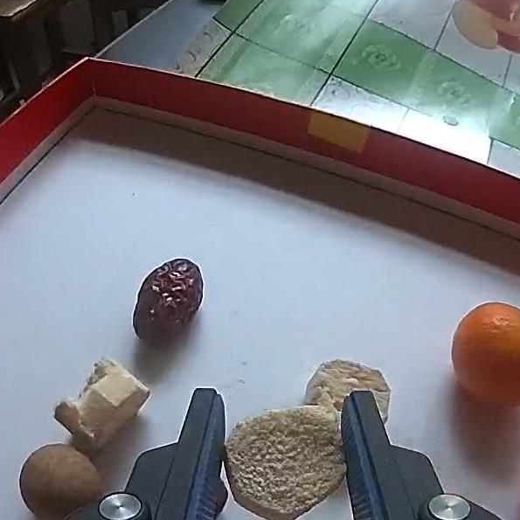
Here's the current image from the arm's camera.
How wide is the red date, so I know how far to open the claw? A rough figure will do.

Just about 2 centimetres.

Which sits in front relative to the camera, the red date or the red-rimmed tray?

The closer one is the red date.

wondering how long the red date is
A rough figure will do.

3 centimetres or so.

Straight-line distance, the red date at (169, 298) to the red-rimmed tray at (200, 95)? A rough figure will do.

Just about 11 centimetres.

